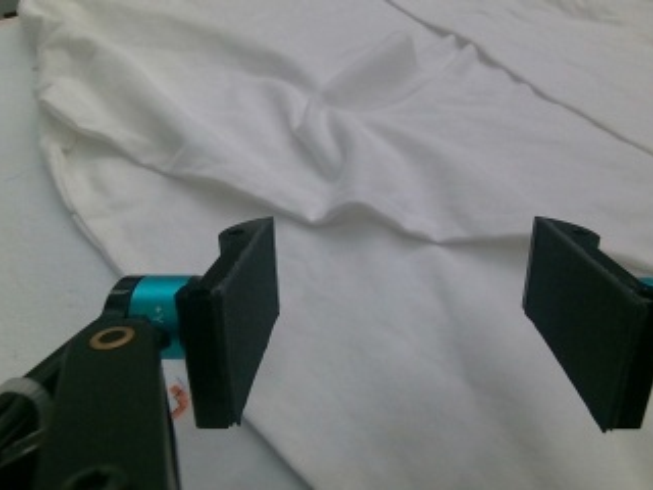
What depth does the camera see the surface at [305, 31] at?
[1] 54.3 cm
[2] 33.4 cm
[2]

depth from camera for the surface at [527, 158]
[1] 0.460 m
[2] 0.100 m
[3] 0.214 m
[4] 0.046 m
[3]

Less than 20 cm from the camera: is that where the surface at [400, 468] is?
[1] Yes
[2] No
[1]

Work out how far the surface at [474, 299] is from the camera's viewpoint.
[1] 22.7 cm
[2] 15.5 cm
[2]

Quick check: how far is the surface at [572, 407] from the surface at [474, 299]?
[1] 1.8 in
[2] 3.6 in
[1]

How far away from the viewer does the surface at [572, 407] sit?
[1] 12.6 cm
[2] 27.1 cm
[1]

